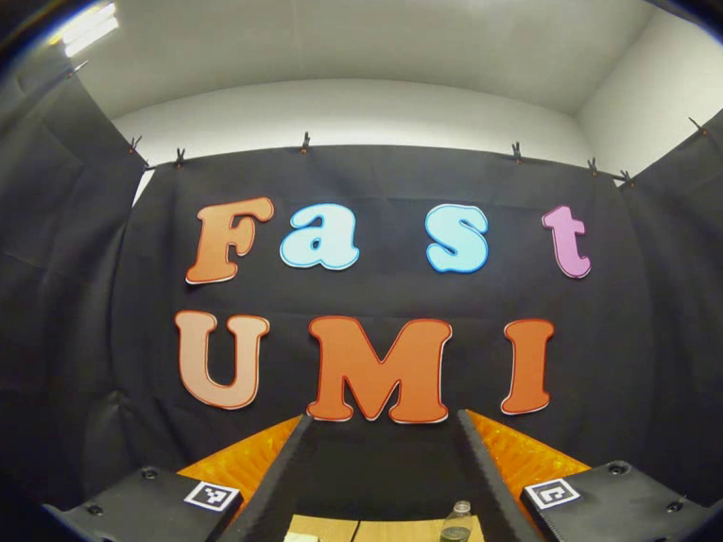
What depth would a depth sensor at the camera report for the spot at pixel (385, 420)? Use a full sentence.
Answer:
The spot at pixel (385, 420) has a depth from the camera of 656 mm.
What depth would a depth sensor at the camera report for the spot at pixel (377, 280)? Use a full sentence.
Answer:
The spot at pixel (377, 280) has a depth from the camera of 713 mm.
What depth would a depth sensor at the camera report for the spot at pixel (467, 134)? Use a full sentence.
Answer:
The spot at pixel (467, 134) has a depth from the camera of 1710 mm.
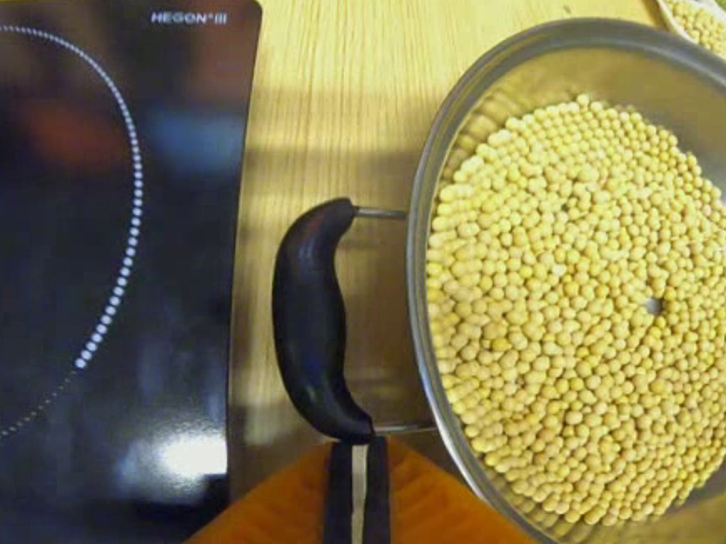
What depth would a depth sensor at the camera report for the worktop at pixel (351, 0)? Use a full sentence.
Answer:
The worktop at pixel (351, 0) has a depth from the camera of 275 mm.
What depth would a depth sensor at the camera report for the spot at pixel (5, 90)? Use a full sentence.
Answer:
The spot at pixel (5, 90) has a depth from the camera of 168 mm.
What depth would a depth sensor at the camera report for the spot at pixel (209, 354)? Use a full sentence.
Answer:
The spot at pixel (209, 354) has a depth from the camera of 160 mm.
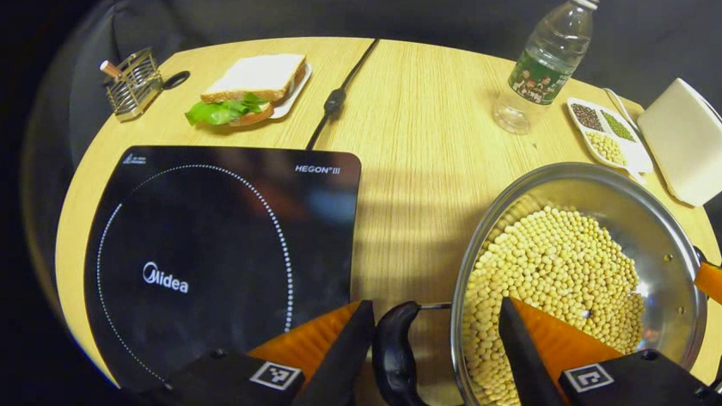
What depth would a depth sensor at the camera report for the black induction cooktop at pixel (211, 249)? Use a full sentence.
Answer:
The black induction cooktop at pixel (211, 249) has a depth from the camera of 164 mm.
What depth would a depth sensor at the camera report for the plate at pixel (286, 108)? Use a full sentence.
Answer:
The plate at pixel (286, 108) has a depth from the camera of 289 mm.
What depth would a depth sensor at the camera report for the steel pot at pixel (663, 240)? Use a full sentence.
Answer:
The steel pot at pixel (663, 240) has a depth from the camera of 138 mm.
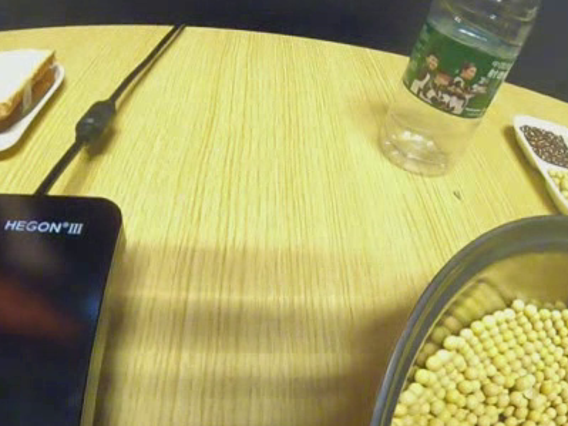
What depth would a depth sensor at the camera report for the plate at pixel (37, 111)? Use a full sentence.
Answer:
The plate at pixel (37, 111) has a depth from the camera of 283 mm.
What depth would a depth sensor at the camera report for the spot at pixel (360, 289)? Use a full sentence.
Answer:
The spot at pixel (360, 289) has a depth from the camera of 216 mm.
What depth would a depth sensor at the camera report for the spot at pixel (188, 285)? Use a full sentence.
Answer:
The spot at pixel (188, 285) has a depth from the camera of 198 mm.
